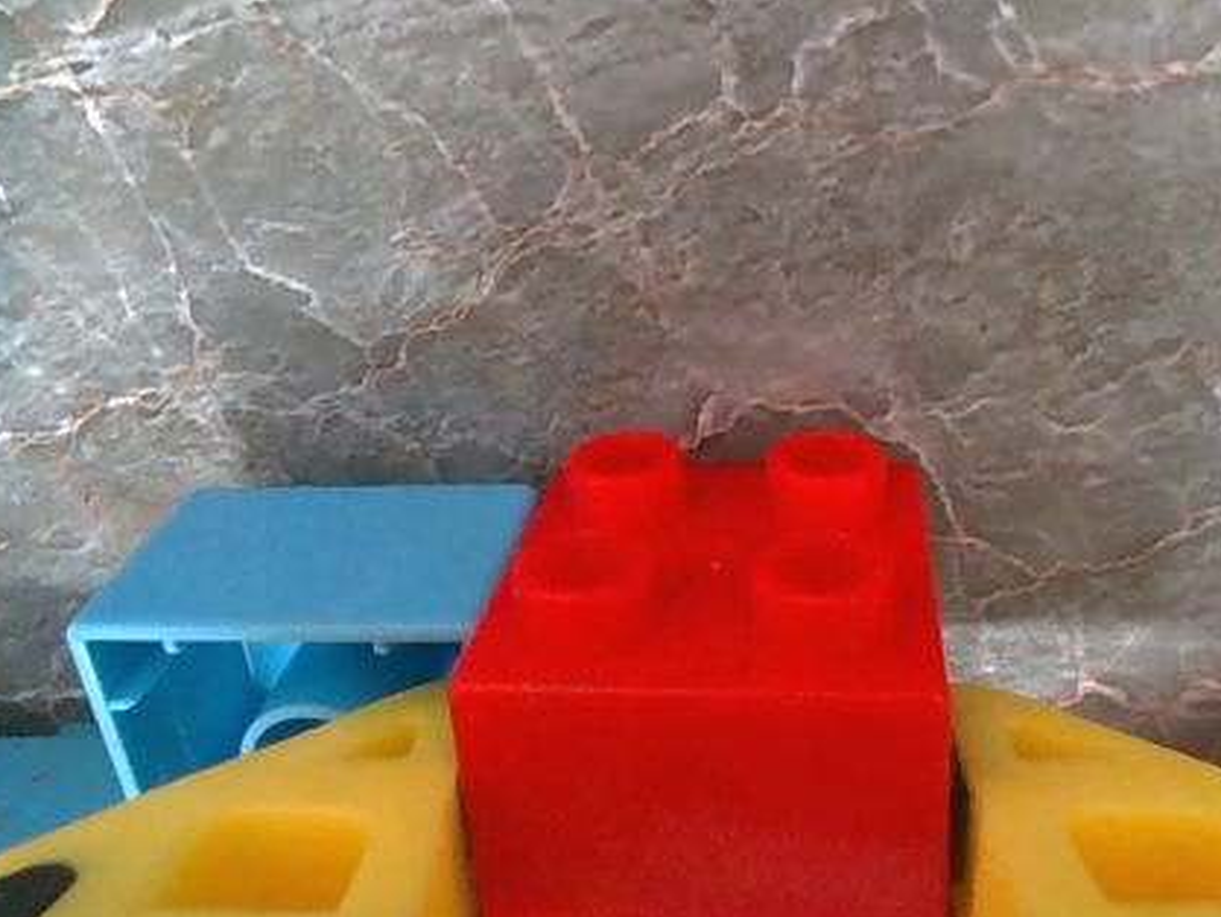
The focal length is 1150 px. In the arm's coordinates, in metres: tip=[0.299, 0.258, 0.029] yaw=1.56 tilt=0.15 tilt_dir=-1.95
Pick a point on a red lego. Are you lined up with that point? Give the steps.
Red lego: pixel (699, 690)
Where the gripper would land: (726, 738)
Gap right in the picture ≈ 0.001 m
Gap up in the picture ≈ 0.019 m
Picture right, in the arm's axes = (cos(yaw), sin(yaw)) = (cos(1.56), sin(1.56)) = (0.011, 1.000)
Picture up, in the arm's axes = (-sin(yaw), cos(yaw)) = (-1.000, 0.011)
Move = gap right × picture right + gap up × picture up = 0.001 × (0.011, 1.000) + 0.019 × (-1.000, 0.011) = (-0.019, 0.001) m
New position = tip + move = (0.299, 0.258) + (-0.019, 0.001) = (0.280, 0.259) m
Length of the move = √((-0.019)² + 0.001²) = 0.019 m
Lined up (within 0.02 m)? 0.019 < 0.02, so yes
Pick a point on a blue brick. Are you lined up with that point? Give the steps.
Blue brick: pixel (273, 611)
Where the gripper would land: (726, 738)
Gap right in the picture ≈ -0.034 m
Gap up in the picture ≈ 0.013 m
Picture right, in the arm's axes = (cos(yaw), sin(yaw)) = (cos(1.56), sin(1.56)) = (0.011, 1.000)
Picture up, in the arm's axes = (-sin(yaw), cos(yaw)) = (-1.000, 0.011)
Move = gap right × picture right + gap up × picture up = -0.034 × (0.011, 1.000) + 0.013 × (-1.000, 0.011) = (-0.013, -0.034) m
New position = tip + move = (0.299, 0.258) + (-0.013, -0.034) = (0.286, 0.224) m
Length of the move = √((-0.013)² + (-0.034)²) = 0.036 m
Lined up (within 0.02 m)? 0.036 ≥ 0.02, so no
